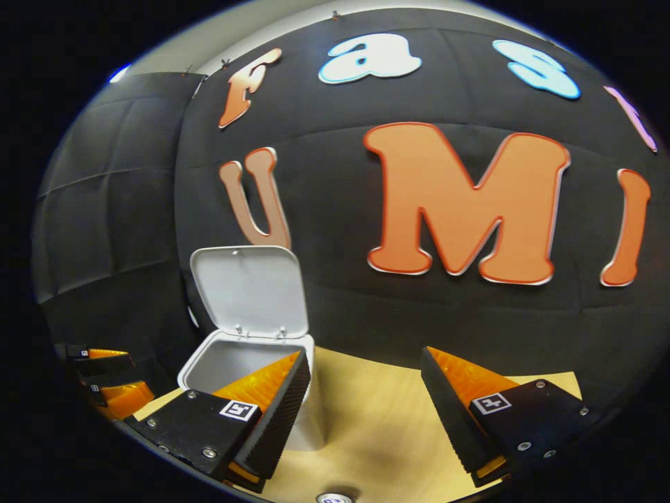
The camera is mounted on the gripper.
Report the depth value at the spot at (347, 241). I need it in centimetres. 45.8 centimetres.
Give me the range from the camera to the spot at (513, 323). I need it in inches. 13.4 inches.
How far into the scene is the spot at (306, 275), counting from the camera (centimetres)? 55.4 centimetres.
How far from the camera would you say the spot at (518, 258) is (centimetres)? 29.3 centimetres.
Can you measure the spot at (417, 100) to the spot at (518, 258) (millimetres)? 367 millimetres.
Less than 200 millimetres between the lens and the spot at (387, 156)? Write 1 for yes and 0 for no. 0
